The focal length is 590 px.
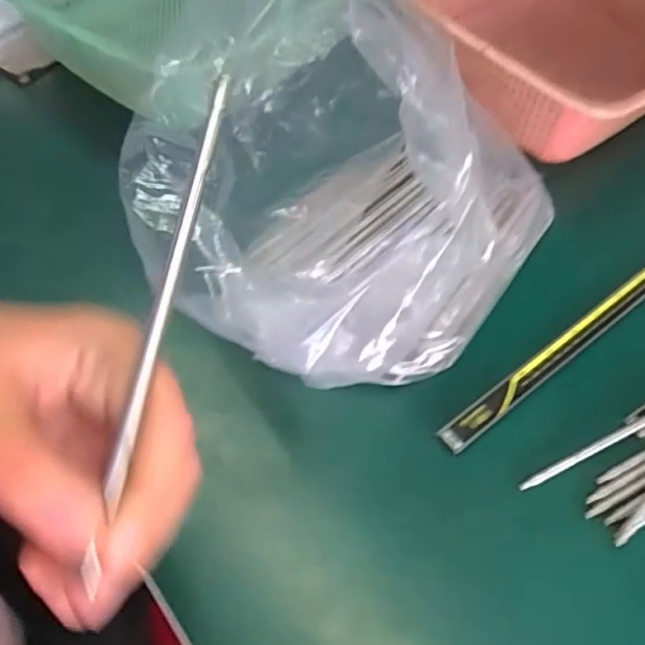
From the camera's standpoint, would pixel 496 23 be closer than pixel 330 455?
No

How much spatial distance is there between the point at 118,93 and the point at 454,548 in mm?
372

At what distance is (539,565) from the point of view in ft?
1.040

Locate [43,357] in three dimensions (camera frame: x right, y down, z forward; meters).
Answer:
(-0.085, 0.011, 0.182)

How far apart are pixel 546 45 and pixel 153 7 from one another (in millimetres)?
365

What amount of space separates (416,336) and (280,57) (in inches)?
7.06

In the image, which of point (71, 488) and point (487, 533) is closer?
point (71, 488)

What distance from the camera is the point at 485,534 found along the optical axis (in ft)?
1.065

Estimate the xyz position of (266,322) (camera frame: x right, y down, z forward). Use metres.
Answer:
(-0.027, 0.000, 0.281)

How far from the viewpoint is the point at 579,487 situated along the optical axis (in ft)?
1.082

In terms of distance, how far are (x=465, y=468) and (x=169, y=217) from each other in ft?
0.687

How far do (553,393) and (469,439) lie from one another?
0.065m

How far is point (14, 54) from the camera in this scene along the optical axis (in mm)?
444

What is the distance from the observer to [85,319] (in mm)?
191

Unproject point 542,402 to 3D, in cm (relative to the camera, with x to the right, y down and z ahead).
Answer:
(13.3, 4.8, 35.5)

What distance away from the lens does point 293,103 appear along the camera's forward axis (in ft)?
1.212

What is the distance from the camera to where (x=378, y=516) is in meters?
0.336

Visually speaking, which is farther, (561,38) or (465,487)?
(561,38)

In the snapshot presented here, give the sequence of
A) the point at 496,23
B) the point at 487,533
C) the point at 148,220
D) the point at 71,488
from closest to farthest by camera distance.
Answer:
the point at 71,488 → the point at 148,220 → the point at 487,533 → the point at 496,23

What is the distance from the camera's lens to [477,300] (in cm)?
33.4

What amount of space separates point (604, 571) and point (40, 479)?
0.284 meters

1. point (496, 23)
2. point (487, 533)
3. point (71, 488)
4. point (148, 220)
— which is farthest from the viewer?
point (496, 23)

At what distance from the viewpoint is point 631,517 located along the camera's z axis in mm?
320
